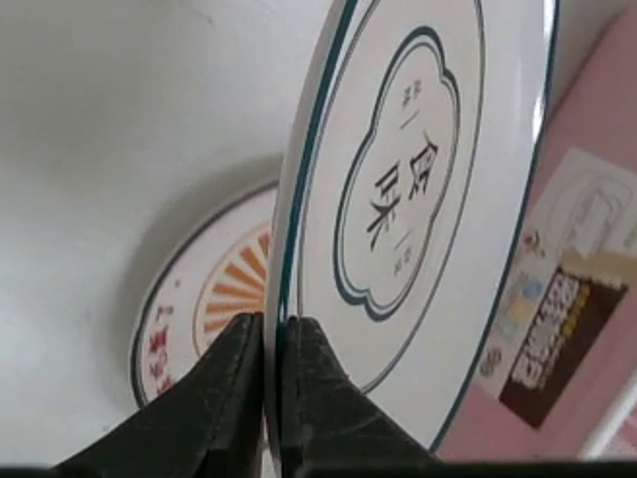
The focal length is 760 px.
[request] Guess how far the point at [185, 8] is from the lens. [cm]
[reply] 31.3 cm.
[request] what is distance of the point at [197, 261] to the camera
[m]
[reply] 0.367 m.
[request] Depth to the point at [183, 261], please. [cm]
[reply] 35.9 cm.
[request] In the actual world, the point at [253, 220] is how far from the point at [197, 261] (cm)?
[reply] 3.5 cm.
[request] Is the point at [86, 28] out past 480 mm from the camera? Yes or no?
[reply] No.
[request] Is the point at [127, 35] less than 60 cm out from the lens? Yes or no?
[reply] Yes.
